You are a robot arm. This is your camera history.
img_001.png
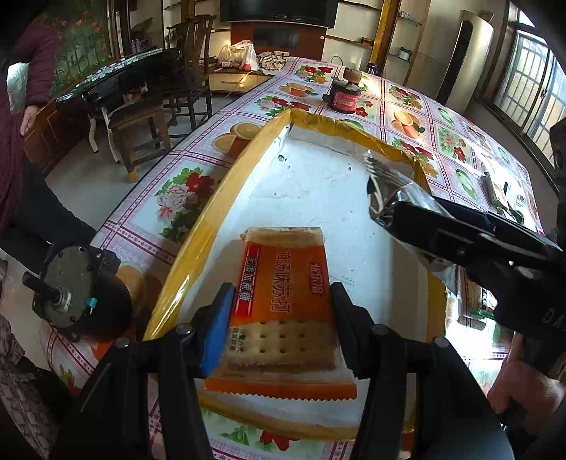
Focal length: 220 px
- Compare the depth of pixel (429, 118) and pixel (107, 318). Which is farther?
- pixel (429, 118)
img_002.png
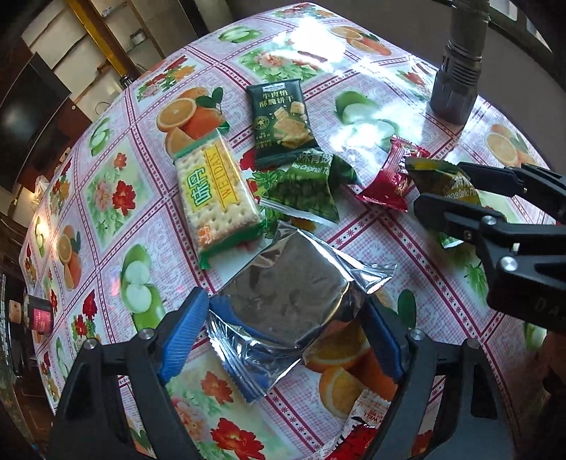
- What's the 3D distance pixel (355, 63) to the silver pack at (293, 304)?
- 0.243 m
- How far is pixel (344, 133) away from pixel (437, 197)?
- 0.101 m
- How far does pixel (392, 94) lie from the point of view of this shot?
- 0.164 m
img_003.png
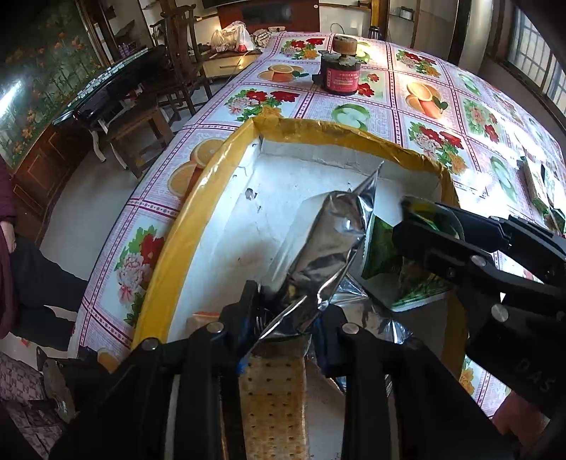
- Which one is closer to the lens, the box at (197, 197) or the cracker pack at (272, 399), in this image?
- the cracker pack
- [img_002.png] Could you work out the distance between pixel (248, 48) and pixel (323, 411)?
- 0.355 m
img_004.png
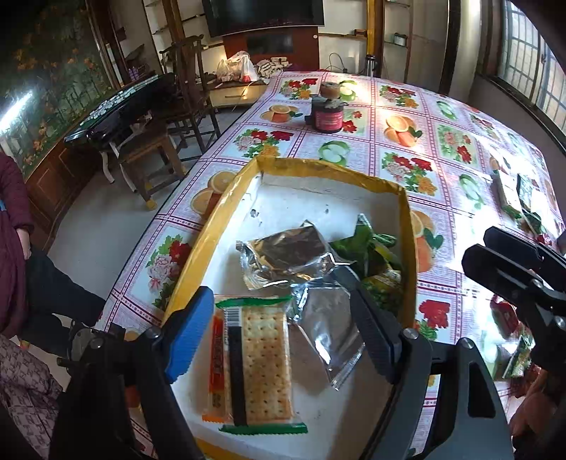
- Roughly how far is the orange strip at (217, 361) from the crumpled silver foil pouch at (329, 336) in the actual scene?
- 0.090 m
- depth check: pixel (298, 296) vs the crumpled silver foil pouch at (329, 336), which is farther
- pixel (298, 296)
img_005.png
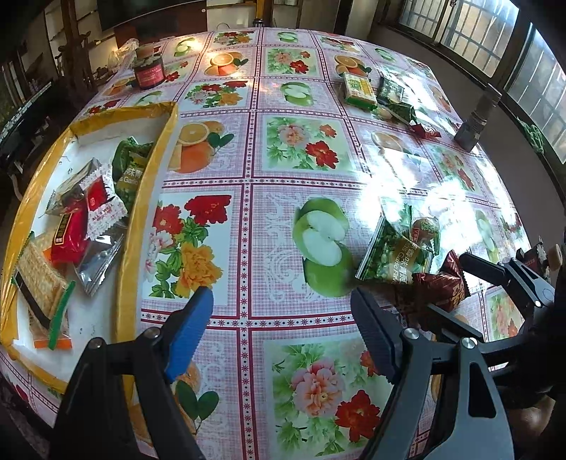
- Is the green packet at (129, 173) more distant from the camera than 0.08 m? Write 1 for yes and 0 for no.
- 1
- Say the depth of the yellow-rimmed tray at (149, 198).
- 0.149 m
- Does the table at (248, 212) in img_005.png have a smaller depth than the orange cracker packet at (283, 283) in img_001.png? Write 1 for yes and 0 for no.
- 0
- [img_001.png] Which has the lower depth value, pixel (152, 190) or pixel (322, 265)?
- pixel (322, 265)
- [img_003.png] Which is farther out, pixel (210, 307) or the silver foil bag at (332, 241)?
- pixel (210, 307)
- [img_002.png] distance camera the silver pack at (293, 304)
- 0.099 m
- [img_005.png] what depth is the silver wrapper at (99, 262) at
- 0.126 m
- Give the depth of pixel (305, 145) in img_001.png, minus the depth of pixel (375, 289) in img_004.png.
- 0.094 m
